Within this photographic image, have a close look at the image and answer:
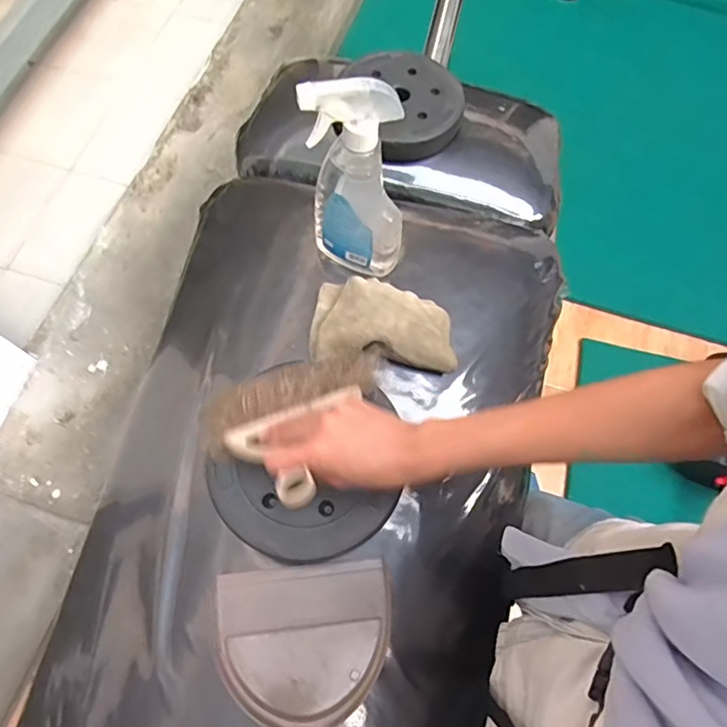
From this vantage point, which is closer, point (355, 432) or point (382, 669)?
point (355, 432)

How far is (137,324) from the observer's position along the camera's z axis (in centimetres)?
128.7

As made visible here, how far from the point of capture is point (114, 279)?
1323 mm

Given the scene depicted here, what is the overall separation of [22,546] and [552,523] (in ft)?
3.501

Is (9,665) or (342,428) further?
(9,665)

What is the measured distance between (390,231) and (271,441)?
248 mm

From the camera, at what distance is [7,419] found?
3.912 ft

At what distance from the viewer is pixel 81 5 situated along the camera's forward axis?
1954 mm

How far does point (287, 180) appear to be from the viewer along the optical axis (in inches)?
29.11

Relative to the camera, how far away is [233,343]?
0.621 m

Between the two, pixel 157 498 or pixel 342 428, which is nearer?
pixel 342 428

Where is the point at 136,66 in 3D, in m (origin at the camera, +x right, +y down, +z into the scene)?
(-0.841, -1.098, 2.039)

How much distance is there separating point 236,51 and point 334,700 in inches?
64.37

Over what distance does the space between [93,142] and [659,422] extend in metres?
1.978

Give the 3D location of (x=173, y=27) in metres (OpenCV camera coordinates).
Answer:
(-0.707, -1.249, 2.051)

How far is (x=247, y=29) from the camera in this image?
5.159 feet

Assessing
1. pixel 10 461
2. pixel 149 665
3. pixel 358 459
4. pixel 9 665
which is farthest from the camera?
pixel 10 461

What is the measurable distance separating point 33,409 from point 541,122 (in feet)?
3.785

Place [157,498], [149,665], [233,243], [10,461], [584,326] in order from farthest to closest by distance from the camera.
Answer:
[584,326] → [10,461] → [233,243] → [157,498] → [149,665]

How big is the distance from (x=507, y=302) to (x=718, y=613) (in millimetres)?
508

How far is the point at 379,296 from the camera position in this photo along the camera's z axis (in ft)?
1.856

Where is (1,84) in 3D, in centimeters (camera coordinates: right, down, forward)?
(-118.6, -91.2, 180.5)

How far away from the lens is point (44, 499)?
44.32 inches
